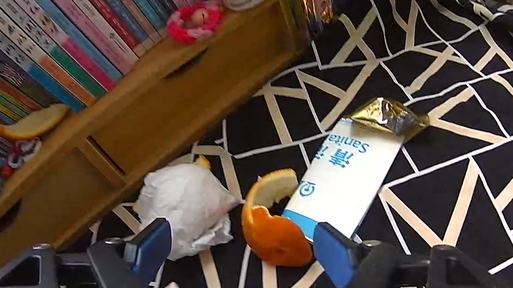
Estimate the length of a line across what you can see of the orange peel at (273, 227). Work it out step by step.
Actual size ≈ 6.2 cm
Edge pixels: (264, 175), (281, 265)
Size in the image = √((281 − 264)² + (265 − 175)²) = 92 px
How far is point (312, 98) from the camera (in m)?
0.298
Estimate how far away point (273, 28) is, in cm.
32.6
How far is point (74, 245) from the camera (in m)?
0.277
